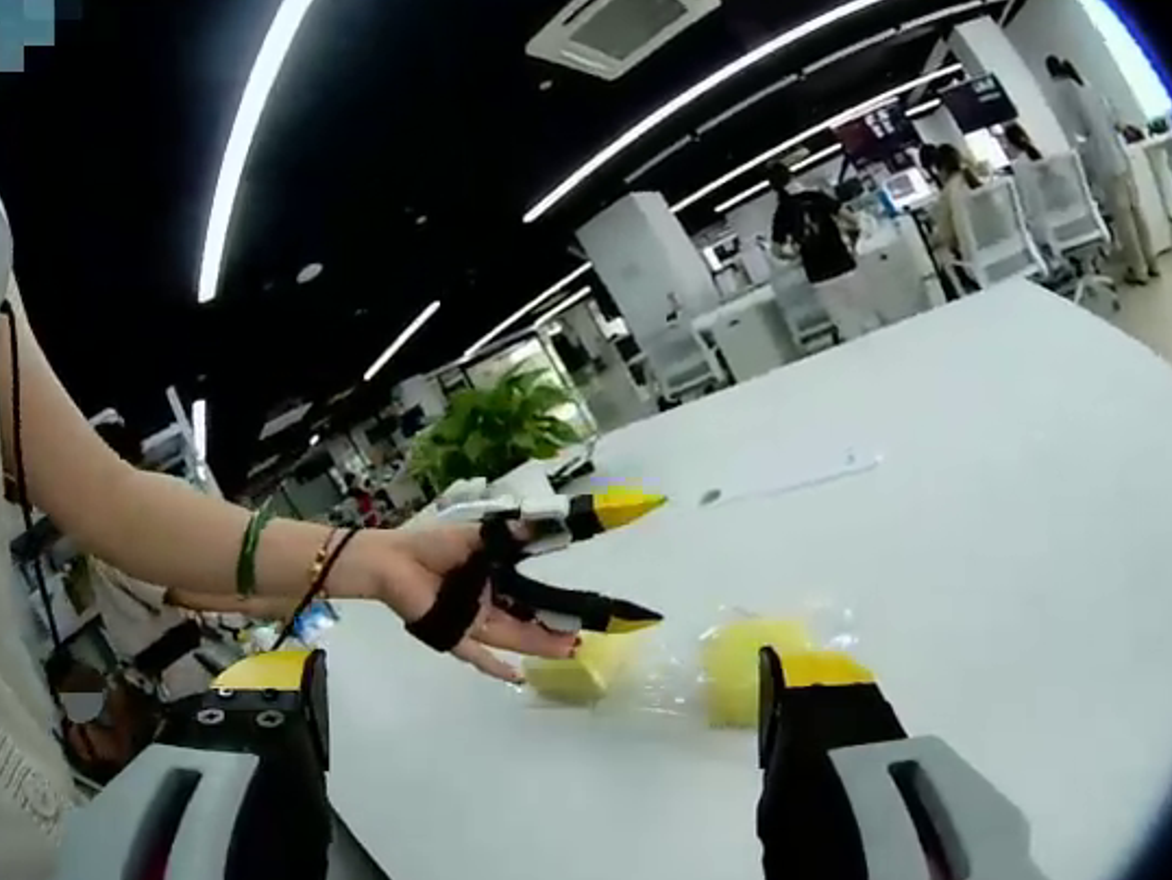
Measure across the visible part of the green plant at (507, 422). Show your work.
Physical span ≈ 37.0 cm
Endpoints: (409, 461), (570, 398)
Span in pixels = √((570 − 409)² + (461 − 398)²) = 173 px
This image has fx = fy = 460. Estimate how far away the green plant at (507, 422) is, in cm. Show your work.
Depth = focal length × physical span / span in pixels = 460 × 37.0 / 173 = 98.4 cm
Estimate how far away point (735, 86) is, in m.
3.363
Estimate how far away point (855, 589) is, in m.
0.303
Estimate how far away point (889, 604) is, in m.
0.261
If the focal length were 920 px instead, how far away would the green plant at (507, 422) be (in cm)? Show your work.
Depth = focal length × physical span / span in pixels = 920 × 37.0 / 173 = 196.8 cm
